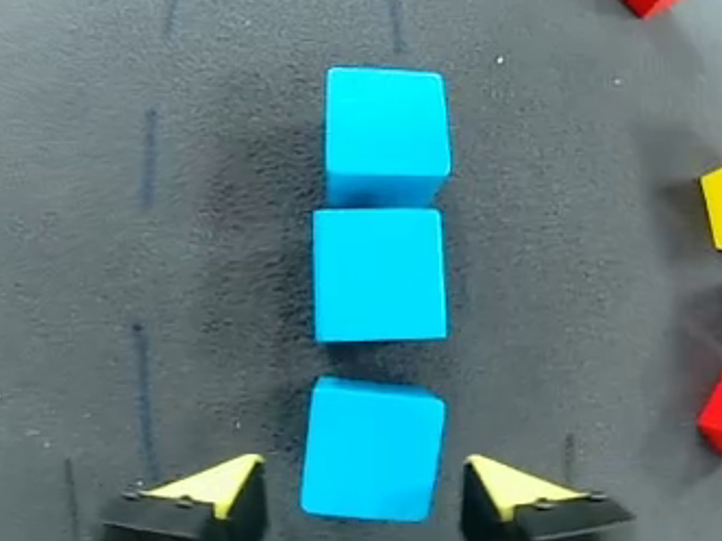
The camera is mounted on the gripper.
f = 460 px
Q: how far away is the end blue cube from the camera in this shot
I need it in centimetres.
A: From the lens, the end blue cube is about 9.9 centimetres away.
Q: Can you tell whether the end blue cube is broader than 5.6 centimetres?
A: No.
